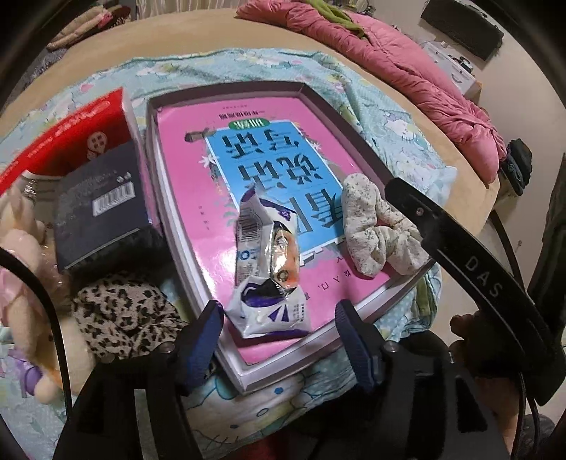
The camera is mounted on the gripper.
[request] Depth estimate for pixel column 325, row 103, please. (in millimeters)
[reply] 248
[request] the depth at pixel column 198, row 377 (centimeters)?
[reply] 7.2
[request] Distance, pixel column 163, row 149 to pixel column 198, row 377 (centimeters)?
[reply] 20.9
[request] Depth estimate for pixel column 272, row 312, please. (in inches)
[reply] 5.0
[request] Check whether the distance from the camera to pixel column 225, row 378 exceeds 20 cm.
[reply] No
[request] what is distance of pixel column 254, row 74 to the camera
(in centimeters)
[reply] 30.0
